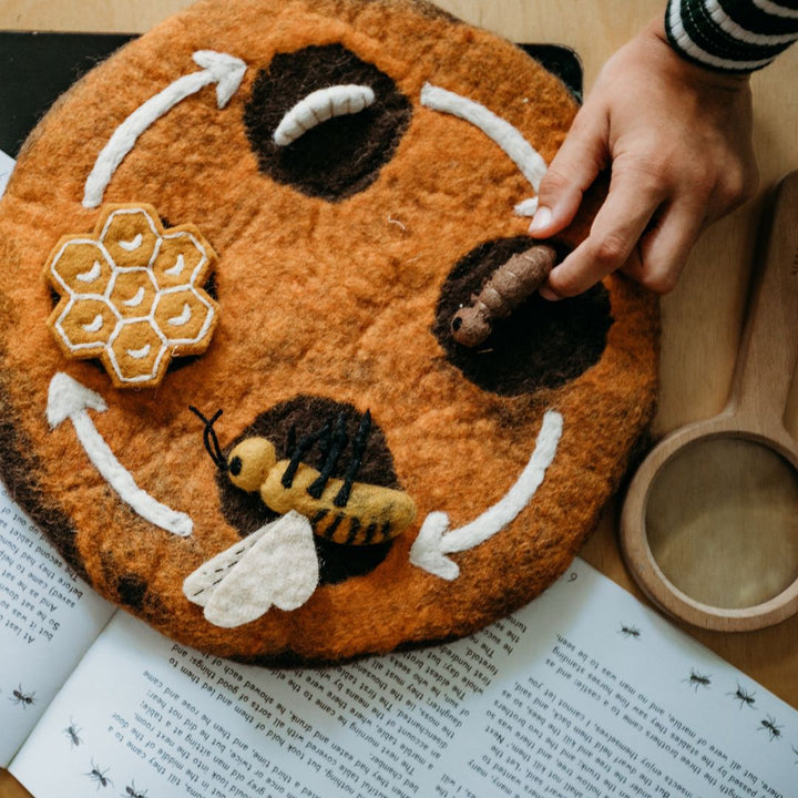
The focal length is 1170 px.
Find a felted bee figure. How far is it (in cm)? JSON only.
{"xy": [314, 484], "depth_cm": 57.0}
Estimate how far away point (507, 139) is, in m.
0.616
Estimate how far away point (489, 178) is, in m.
0.615
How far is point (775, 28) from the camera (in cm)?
57.1
